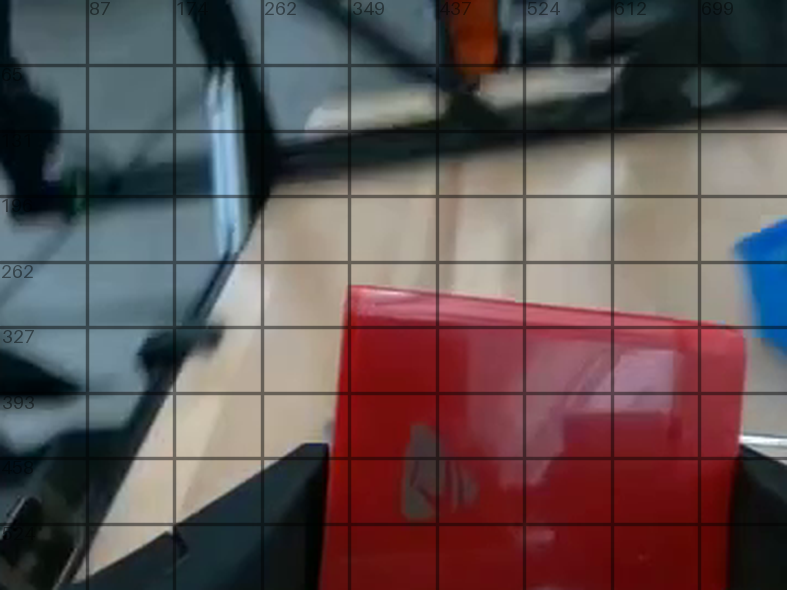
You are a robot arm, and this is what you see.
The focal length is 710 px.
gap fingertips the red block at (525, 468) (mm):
19
